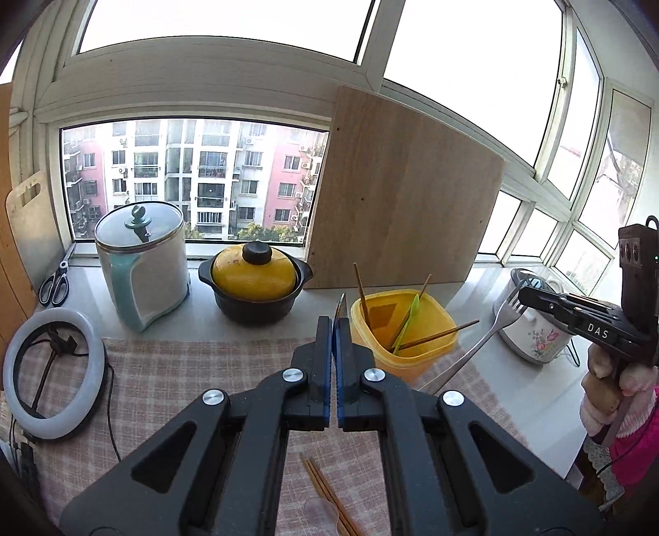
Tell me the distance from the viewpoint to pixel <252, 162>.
Approximately 49.0 centimeters.
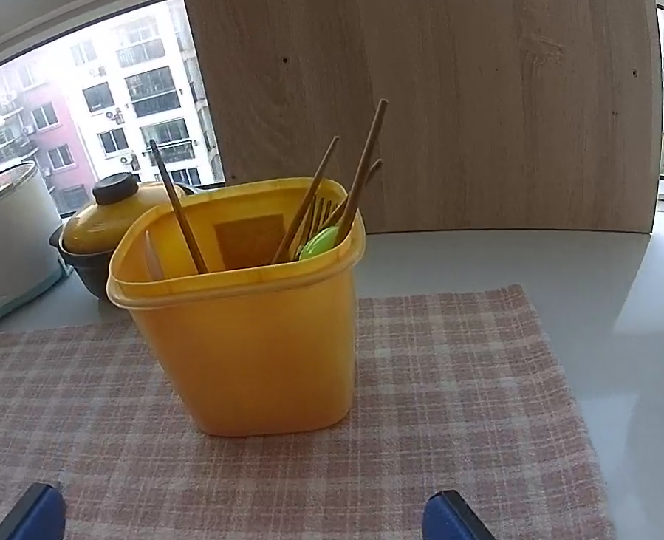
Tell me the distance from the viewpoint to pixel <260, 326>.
Approximately 23.2 centimeters.
